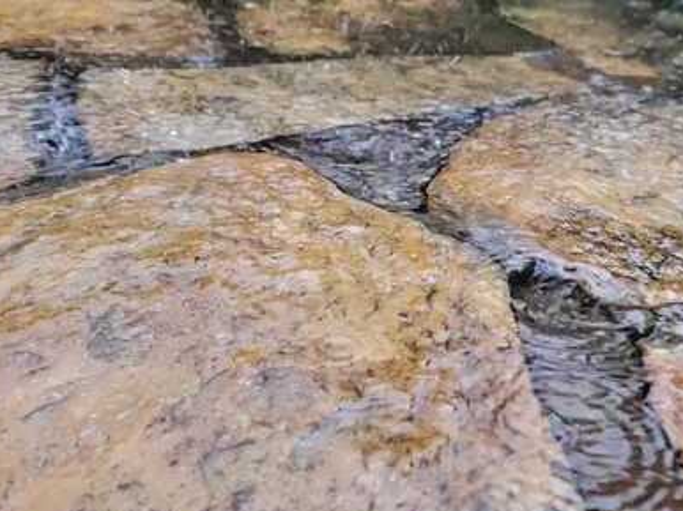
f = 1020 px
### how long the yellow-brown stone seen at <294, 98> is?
360mm

